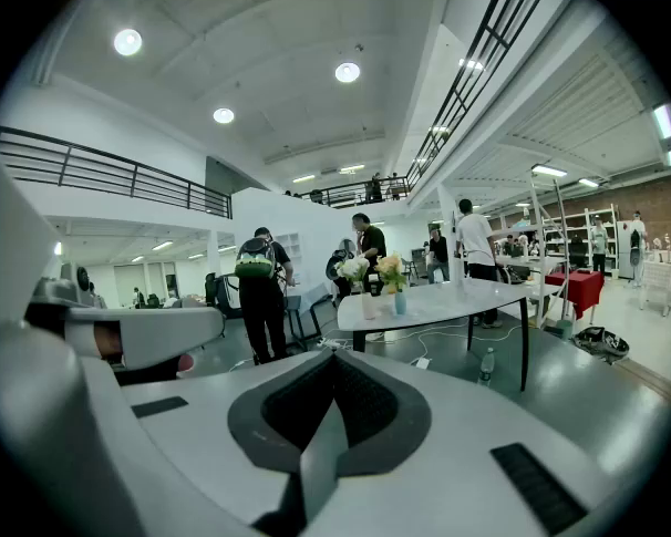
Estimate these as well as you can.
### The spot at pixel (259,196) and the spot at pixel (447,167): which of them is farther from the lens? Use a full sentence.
Between the spot at pixel (447,167) and the spot at pixel (259,196), the one that lies farther from the camera is the spot at pixel (259,196).

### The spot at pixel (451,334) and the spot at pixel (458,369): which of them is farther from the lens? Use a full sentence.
Between the spot at pixel (458,369) and the spot at pixel (451,334), the one that lies farther from the camera is the spot at pixel (451,334).

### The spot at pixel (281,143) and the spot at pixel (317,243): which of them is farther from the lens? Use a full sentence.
Between the spot at pixel (317,243) and the spot at pixel (281,143), the one that lies farther from the camera is the spot at pixel (281,143).

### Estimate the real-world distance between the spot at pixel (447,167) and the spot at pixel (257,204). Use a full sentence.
From the spot at pixel (447,167) to the spot at pixel (257,204) it is 479 cm.

